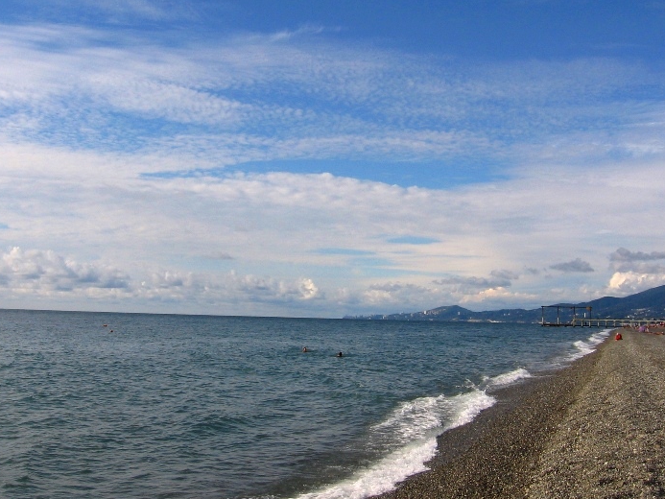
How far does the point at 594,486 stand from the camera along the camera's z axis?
1058cm

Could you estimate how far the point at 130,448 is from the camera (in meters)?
17.2

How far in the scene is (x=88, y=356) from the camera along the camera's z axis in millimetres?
50988

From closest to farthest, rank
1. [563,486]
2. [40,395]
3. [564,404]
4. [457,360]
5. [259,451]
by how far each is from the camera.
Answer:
[563,486]
[259,451]
[564,404]
[40,395]
[457,360]

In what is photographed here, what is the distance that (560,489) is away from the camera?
10820mm

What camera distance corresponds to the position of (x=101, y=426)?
20.4m

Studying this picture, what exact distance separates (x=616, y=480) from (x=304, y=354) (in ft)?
155

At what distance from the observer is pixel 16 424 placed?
20.6 meters

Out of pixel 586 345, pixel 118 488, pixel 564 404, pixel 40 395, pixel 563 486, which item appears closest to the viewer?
pixel 563 486

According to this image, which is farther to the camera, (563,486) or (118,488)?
(118,488)

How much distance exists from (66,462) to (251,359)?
33.9 meters

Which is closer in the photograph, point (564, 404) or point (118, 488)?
point (118, 488)

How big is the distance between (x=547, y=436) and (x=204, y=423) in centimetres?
1177

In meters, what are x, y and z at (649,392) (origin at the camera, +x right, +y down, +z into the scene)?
(11.86, 5.36, 21.21)

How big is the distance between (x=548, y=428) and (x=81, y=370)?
31732 mm

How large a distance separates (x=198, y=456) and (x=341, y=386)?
15607 mm

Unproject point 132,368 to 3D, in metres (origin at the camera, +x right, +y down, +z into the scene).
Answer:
(-14.19, 8.54, 40.60)

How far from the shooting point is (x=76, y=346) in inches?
2476

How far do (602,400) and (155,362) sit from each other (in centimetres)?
3527

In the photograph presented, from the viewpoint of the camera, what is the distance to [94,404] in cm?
2495

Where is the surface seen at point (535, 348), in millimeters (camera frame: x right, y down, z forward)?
(24341, 11966, 67969)

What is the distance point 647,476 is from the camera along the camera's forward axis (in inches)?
419

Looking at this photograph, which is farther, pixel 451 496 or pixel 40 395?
pixel 40 395
